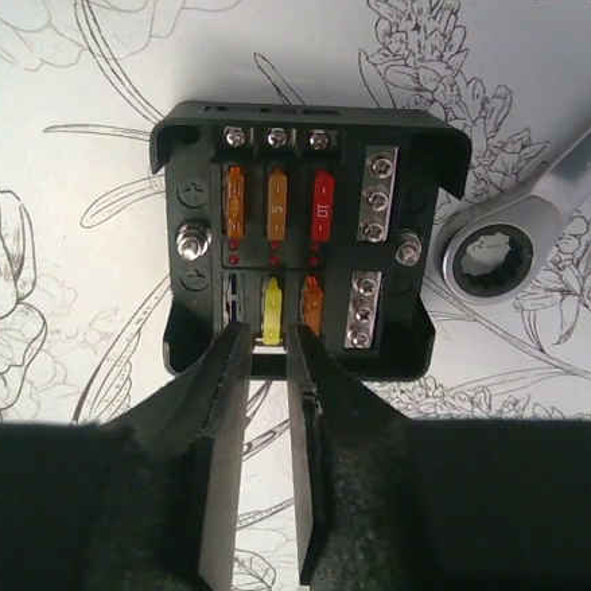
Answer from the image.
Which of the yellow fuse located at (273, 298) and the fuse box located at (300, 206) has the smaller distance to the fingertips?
The yellow fuse.
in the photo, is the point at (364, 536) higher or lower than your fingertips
Lower.
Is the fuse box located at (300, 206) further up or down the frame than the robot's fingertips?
Up.
